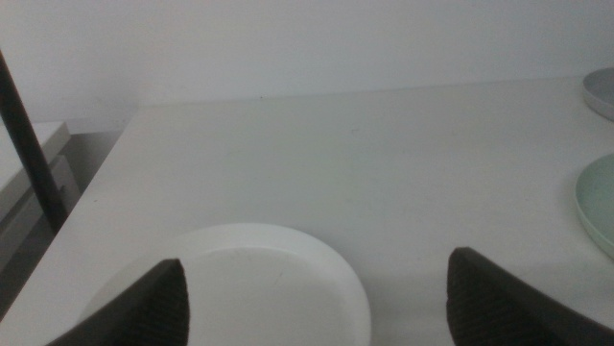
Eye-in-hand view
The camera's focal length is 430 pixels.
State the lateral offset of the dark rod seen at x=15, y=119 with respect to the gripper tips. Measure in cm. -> left: 24.9
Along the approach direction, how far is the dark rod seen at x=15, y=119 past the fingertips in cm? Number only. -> 26.3
